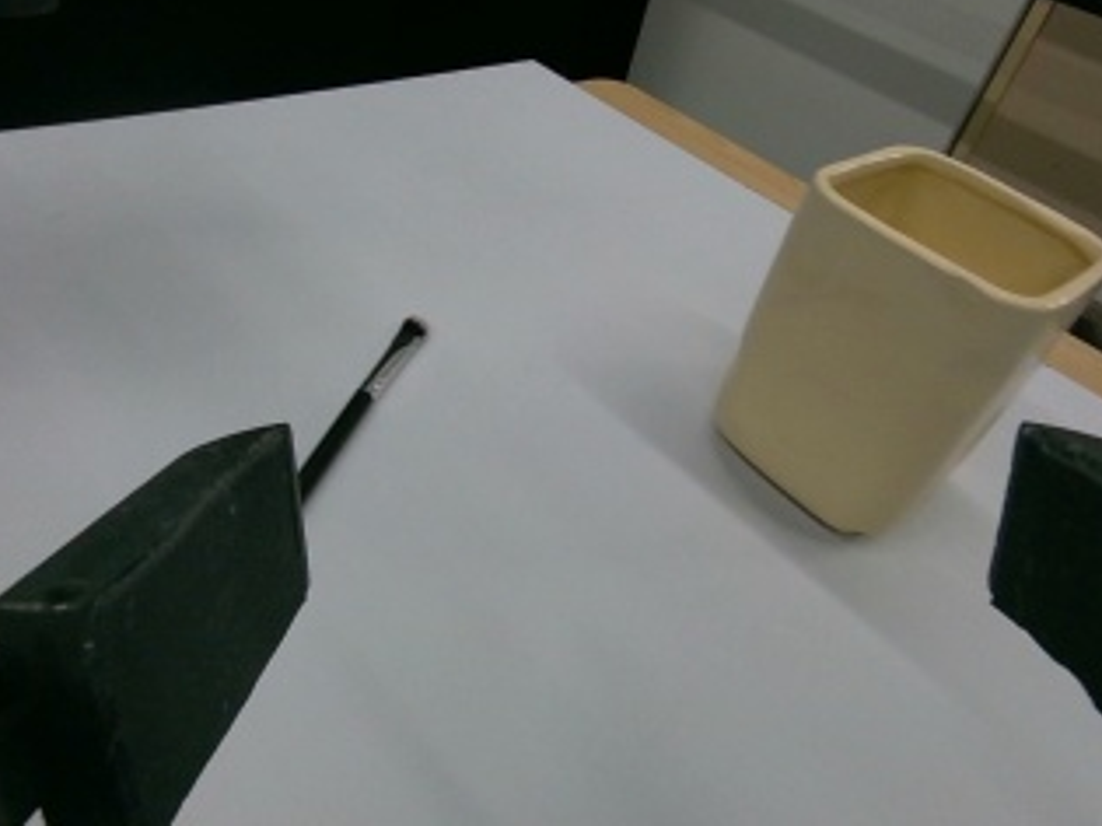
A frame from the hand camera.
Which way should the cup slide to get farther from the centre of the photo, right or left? Right
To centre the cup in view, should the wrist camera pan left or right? Right
